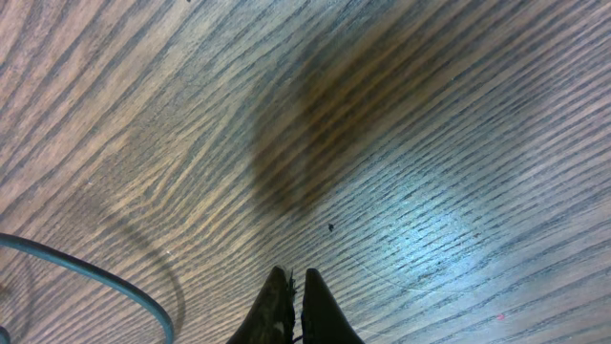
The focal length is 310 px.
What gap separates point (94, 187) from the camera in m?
0.127

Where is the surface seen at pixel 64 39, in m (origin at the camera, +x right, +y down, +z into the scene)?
(-0.080, -0.044, 0.103)

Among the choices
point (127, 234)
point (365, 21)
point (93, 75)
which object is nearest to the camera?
point (365, 21)

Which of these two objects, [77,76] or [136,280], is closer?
[77,76]

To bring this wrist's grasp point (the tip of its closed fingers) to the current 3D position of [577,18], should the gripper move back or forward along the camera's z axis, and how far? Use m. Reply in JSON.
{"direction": "back", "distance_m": 0.018}

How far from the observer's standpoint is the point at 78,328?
17.2cm

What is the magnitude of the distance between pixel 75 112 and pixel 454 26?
130 millimetres

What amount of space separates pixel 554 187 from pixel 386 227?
0.173ft

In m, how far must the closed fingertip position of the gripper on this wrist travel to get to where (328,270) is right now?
0.031

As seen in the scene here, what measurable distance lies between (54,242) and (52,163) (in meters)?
0.045

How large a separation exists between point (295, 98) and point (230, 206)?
49mm

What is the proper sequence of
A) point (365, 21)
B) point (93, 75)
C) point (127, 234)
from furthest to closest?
point (127, 234), point (93, 75), point (365, 21)

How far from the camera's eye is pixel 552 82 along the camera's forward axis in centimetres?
8.3

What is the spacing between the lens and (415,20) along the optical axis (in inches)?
3.26

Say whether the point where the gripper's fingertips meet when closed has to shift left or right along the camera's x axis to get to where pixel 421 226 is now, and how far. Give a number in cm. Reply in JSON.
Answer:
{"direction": "right", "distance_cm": 4.2}

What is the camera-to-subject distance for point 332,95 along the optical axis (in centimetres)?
9.5

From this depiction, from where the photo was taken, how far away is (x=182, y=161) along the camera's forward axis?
0.375 feet

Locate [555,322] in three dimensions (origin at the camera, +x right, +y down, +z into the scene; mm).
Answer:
(95, 57, 115)

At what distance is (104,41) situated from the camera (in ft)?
0.329

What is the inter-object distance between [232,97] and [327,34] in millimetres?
36

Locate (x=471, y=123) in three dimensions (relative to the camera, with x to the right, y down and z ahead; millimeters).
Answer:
(50, -14, 91)

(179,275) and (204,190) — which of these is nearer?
(204,190)

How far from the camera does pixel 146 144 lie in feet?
0.374

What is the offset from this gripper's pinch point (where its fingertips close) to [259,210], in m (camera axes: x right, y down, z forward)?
(-0.016, -0.020, 0.023)

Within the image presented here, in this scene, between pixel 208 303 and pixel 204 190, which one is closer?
pixel 204 190

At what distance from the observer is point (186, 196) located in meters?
0.121
